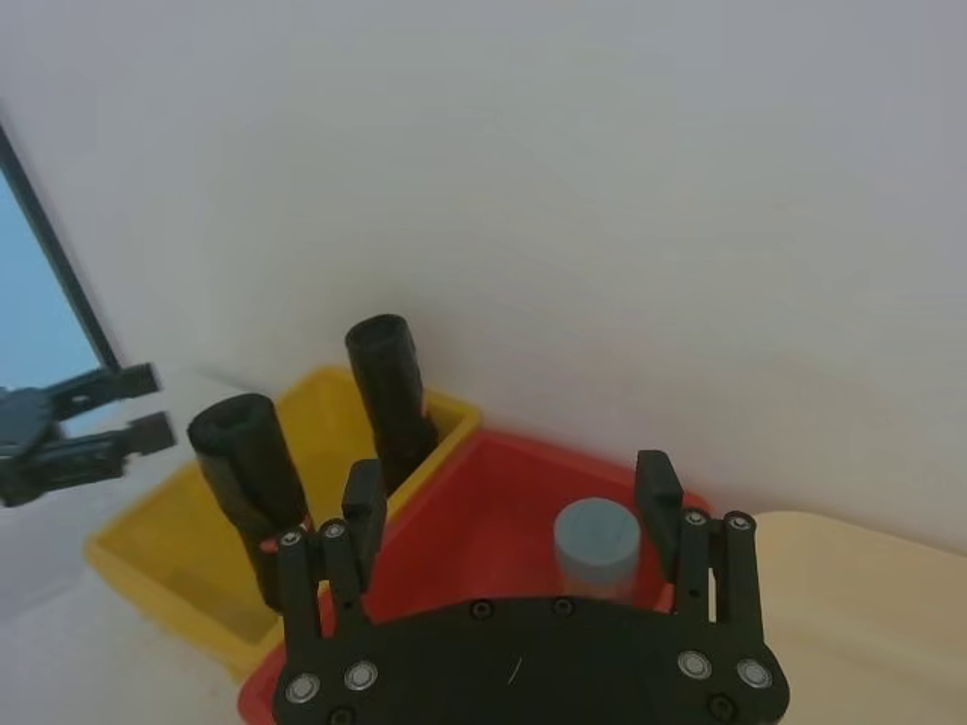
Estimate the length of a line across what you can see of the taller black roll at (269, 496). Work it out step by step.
Real span ≈ 4.7 cm
Opposite edges: (227, 515), (299, 484)
Apparent span = √((299 - 227)² + (515 - 484)²) = 78 px
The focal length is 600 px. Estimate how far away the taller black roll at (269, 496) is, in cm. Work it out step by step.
Depth = focal length · real span / apparent span = 600 · 4.7 / 78 = 36.2 cm
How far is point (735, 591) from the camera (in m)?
0.132
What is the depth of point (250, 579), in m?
0.437
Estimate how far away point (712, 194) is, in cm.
30.5
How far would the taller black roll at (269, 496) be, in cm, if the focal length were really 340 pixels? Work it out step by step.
Depth = focal length · real span / apparent span = 340 · 4.7 / 78 = 20.5 cm
